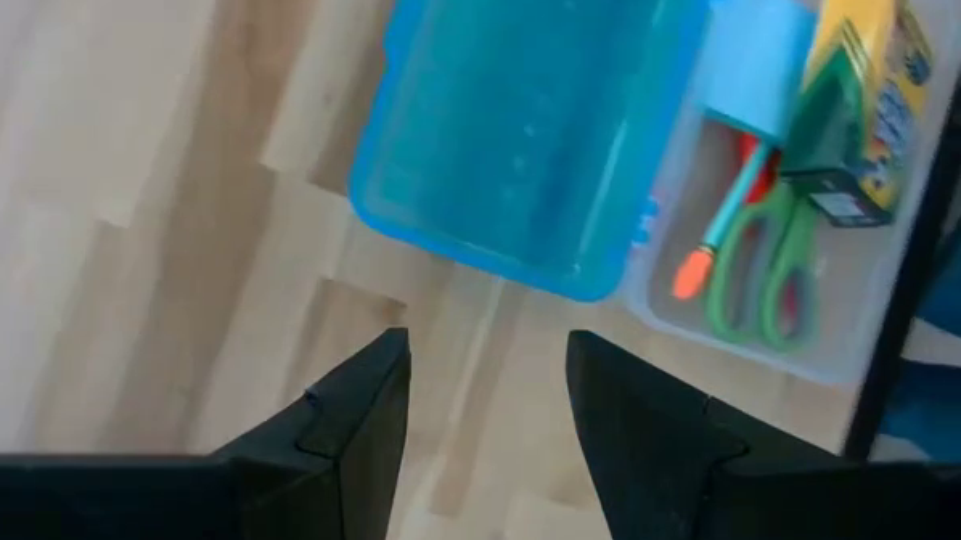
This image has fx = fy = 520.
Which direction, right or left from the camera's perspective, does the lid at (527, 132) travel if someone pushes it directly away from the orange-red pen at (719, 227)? Left.
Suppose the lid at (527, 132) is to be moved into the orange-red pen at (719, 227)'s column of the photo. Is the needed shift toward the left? No.
